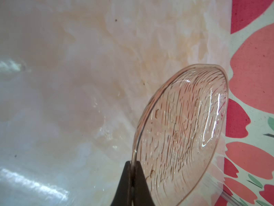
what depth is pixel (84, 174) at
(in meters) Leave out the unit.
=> 0.12
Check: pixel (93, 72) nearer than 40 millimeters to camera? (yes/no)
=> No
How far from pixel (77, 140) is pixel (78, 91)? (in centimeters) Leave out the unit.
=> 4
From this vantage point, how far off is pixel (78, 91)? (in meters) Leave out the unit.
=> 0.09
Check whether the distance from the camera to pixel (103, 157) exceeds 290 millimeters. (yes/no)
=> No
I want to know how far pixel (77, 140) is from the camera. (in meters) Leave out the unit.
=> 0.10
